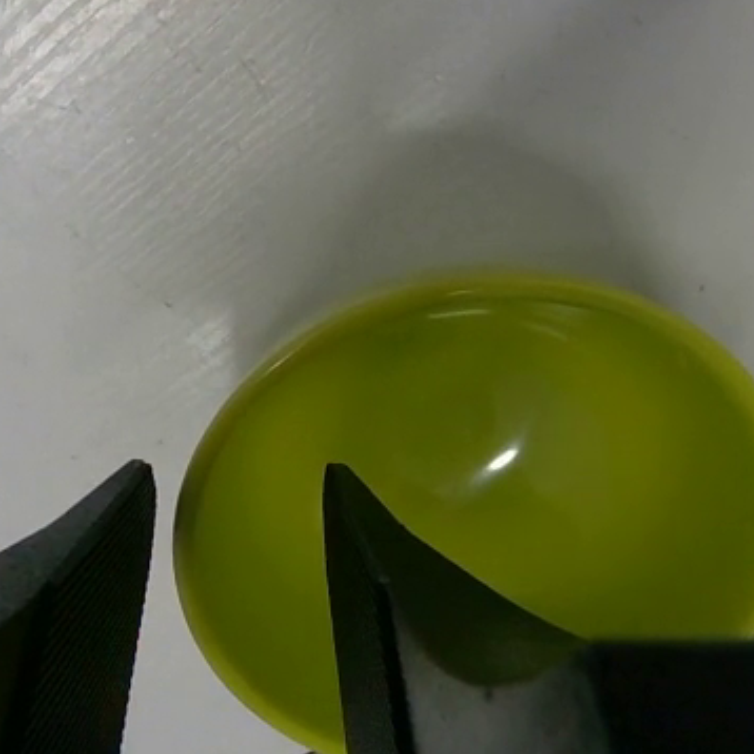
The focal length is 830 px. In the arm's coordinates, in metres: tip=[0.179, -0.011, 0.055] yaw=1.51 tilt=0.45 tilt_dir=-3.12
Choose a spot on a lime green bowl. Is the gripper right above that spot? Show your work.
Lime green bowl: pixel (559, 432)
Where the gripper would land: (242, 440)
Offset right in the image ≈ 0.068 m
Offset up in the image ≈ -0.007 m
Image right, in the arm's axes = (cos(yaw), sin(yaw)) = (cos(1.51), sin(1.51)) = (0.061, 0.998)
Image up, in the arm's axes = (-sin(yaw), cos(yaw)) = (-0.998, 0.061)
Move = offset right · image right + offset up · image up = 0.068 · (0.061, 0.998) + (-0.007) · (-0.998, 0.061) = (0.011, 0.067) m
Target = tip + move = (0.179, -0.011) + (0.011, 0.067) = (0.190, 0.056) m
Length of the move = √(0.011² + 0.067²) = 0.068 m
Lined up (within 0.02 m)? 0.068 ≥ 0.02, so no
